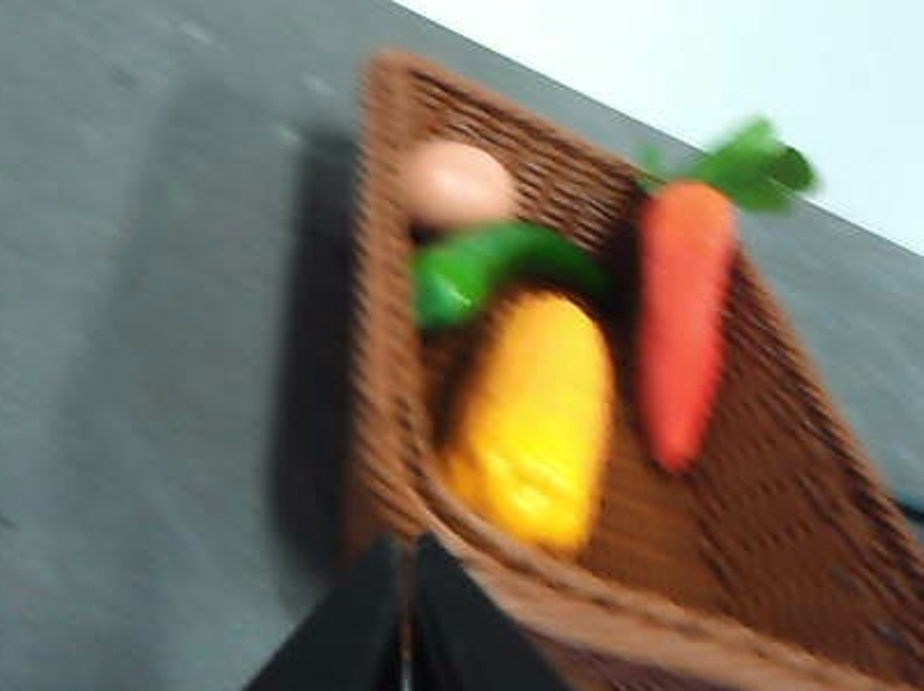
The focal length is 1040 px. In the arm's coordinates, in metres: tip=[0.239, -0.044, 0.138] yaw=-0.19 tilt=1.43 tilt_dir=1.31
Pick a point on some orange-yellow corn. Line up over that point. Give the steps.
Orange-yellow corn: at (535, 415)
Going straight down, the gripper lands: below the image
Error right in the image ≈ 0.069 m
Error up in the image ≈ 0.150 m
Image right, in the arm's axes = (cos(yaw), sin(yaw)) = (cos(-0.19), sin(-0.19)) = (0.982, -0.189)
Image up, in the arm's axes = (-sin(yaw), cos(yaw)) = (0.189, 0.982)
Move = error right · image right + error up · image up = 0.069 · (0.982, -0.189) + 0.150 · (0.189, 0.982) = (0.096, 0.134) m
Target = tip + move = (0.239, -0.044) + (0.096, 0.134) = (0.335, 0.090) m
Distance to move = √(0.096² + 0.134²) = 0.165 m
Lined up before the move (within 0.02 m)? 0.165 ≥ 0.02, so no
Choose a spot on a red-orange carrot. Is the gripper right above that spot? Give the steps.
Red-orange carrot: at (683, 321)
Going straight down, the gripper lands: below the image
Error right in the image ≈ 0.157 m
Error up in the image ≈ 0.277 m
Image right, in the arm's axes = (cos(yaw), sin(yaw)) = (cos(-0.19), sin(-0.19)) = (0.982, -0.189)
Image up, in the arm's axes = (-sin(yaw), cos(yaw)) = (0.189, 0.982)
Move = error right · image right + error up · image up = 0.157 · (0.982, -0.189) + 0.277 · (0.189, 0.982) = (0.207, 0.242) m
Target = tip + move = (0.239, -0.044) + (0.207, 0.242) = (0.446, 0.198) m
Distance to move = √(0.207² + 0.242²) = 0.318 m
Lined up (within 0.02 m)? 0.318 ≥ 0.02, so no
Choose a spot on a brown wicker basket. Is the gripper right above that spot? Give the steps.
Brown wicker basket: at (803, 565)
Going straight down, the gripper lands: below the image
Error right in the image ≈ 0.187 m
Error up in the image ≈ 0.168 m
Image right, in the arm's axes = (cos(yaw), sin(yaw)) = (cos(-0.19), sin(-0.19)) = (0.982, -0.189)
Image up, in the arm's axes = (-sin(yaw), cos(yaw)) = (0.189, 0.982)
Move = error right · image right + error up · image up = 0.187 · (0.982, -0.189) + 0.168 · (0.189, 0.982) = (0.215, 0.130) m
Target = tip + move = (0.239, -0.044) + (0.215, 0.130) = (0.454, 0.086) m
Distance to move = √(0.215² + 0.130²) = 0.251 m
Lined up (within 0.02 m)? 0.251 ≥ 0.02, so no
